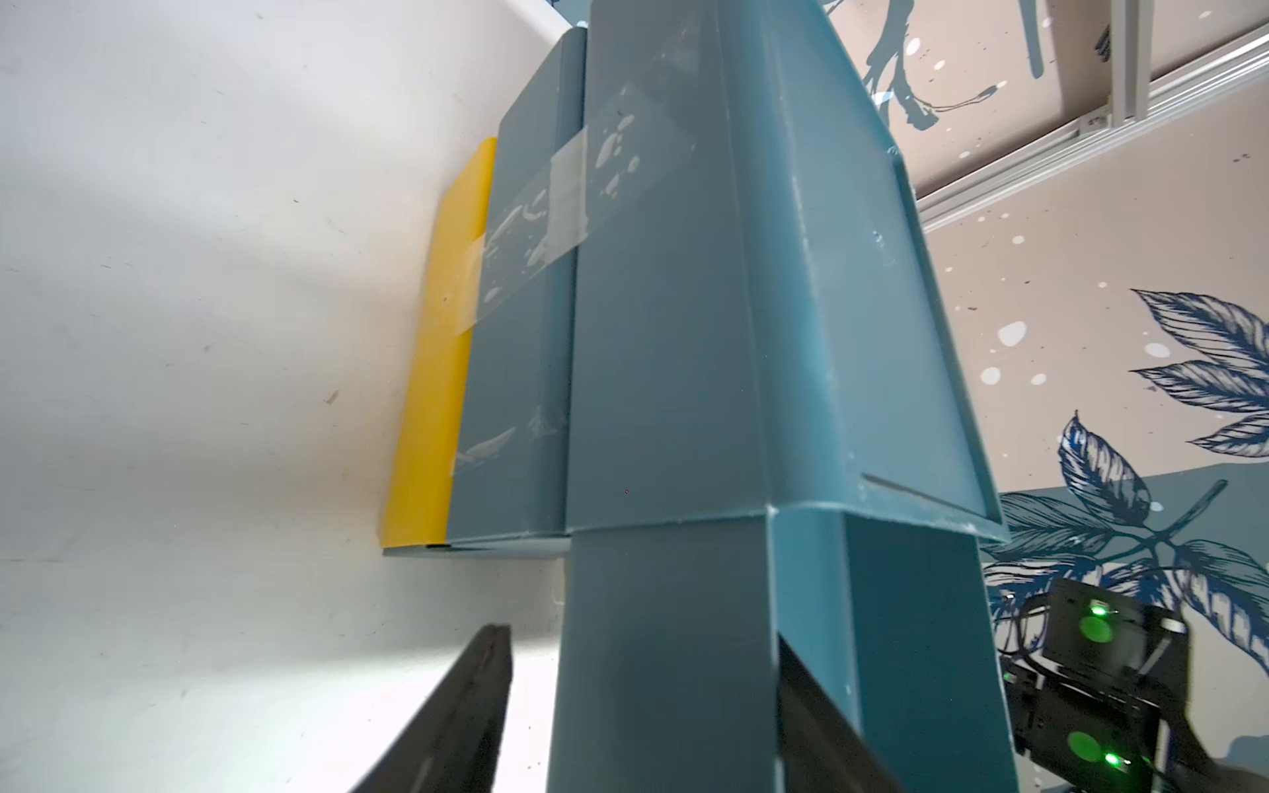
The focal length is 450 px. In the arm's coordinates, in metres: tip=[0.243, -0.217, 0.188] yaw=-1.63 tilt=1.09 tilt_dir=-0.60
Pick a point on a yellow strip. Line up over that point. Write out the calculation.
Yellow strip: at (416, 516)
Spot straight below the gripper: (627, 639)
Offset right in the picture ~ -0.001 m
Offset up in the picture ~ 0.036 m
Picture right, in the arm's axes = (cos(yaw), sin(yaw)) = (cos(-1.63), sin(-1.63)) = (-0.059, -0.998)
Picture up, in the arm's axes = (-sin(yaw), cos(yaw)) = (0.998, -0.059)
Move = offset right * picture right + offset up * picture up = -0.001 * (-0.059, -0.998) + 0.036 * (0.998, -0.059) = (0.036, -0.001) m
Target = tip + move = (0.243, -0.217) + (0.036, -0.001) = (0.279, -0.218) m
Distance to move = sqrt(0.036**2 + (-0.001)**2) = 0.036 m
Lined up to begin with (within 0.02 m)? 0.036 >= 0.02, so no
